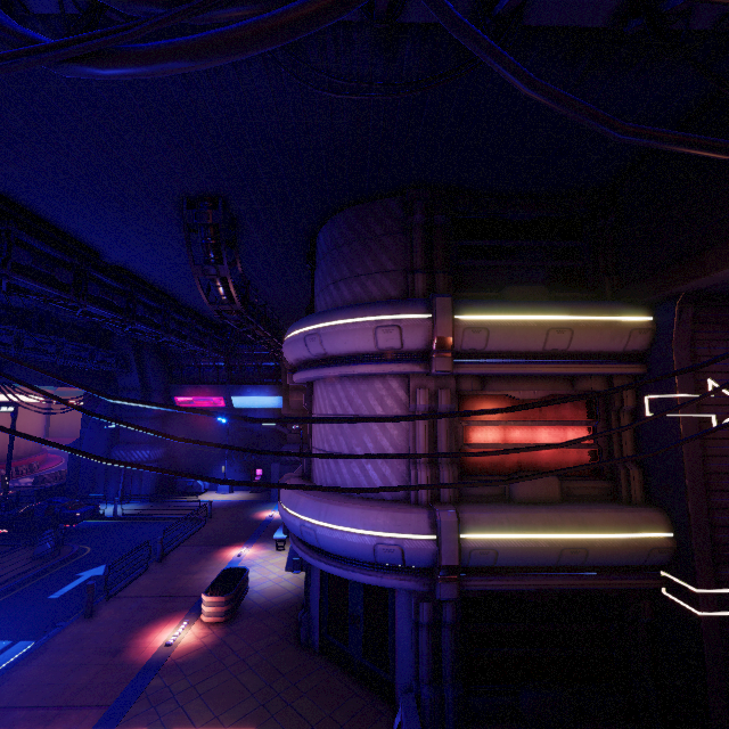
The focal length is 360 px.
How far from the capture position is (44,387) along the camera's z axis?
4403 centimetres

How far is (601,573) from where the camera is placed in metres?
7.99

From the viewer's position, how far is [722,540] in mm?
7512

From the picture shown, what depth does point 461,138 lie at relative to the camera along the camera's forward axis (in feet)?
25.9

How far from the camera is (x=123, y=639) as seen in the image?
10.9 metres

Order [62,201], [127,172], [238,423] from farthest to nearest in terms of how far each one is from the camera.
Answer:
[238,423] → [62,201] → [127,172]

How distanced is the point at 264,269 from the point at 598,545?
14264 millimetres

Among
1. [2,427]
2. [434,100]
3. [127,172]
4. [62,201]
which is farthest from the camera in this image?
[62,201]

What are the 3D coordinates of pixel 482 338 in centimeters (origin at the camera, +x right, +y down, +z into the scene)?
(265, -58, 818)

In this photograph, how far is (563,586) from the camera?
782 cm

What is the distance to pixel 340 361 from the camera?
9141mm

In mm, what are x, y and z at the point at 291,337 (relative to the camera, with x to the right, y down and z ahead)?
(-2041, -744, 10125)

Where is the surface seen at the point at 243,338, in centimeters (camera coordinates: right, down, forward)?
(-932, -197, 2802)

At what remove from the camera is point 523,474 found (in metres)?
8.86

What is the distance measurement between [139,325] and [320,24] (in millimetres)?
13934

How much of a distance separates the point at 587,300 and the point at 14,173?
1479cm

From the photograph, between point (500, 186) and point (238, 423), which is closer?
point (500, 186)

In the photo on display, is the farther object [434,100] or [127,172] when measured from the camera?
[127,172]

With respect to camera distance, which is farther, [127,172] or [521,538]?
[127,172]

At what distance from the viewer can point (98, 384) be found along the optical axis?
28969 mm

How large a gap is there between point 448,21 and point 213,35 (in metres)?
1.87

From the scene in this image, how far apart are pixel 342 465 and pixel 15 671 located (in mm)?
10202

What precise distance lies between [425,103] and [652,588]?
1113 cm
